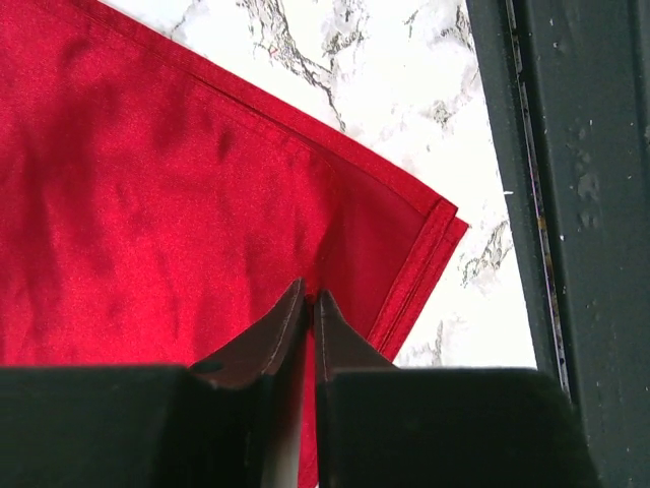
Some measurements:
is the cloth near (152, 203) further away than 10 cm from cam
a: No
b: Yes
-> b
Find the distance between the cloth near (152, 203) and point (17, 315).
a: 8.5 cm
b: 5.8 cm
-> a
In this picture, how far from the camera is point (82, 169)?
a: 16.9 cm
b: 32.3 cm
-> a
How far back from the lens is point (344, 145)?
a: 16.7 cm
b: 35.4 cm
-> a
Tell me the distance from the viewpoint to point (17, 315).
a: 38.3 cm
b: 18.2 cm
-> b
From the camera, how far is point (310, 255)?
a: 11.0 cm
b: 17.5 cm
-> b
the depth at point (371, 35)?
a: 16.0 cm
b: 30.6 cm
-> a
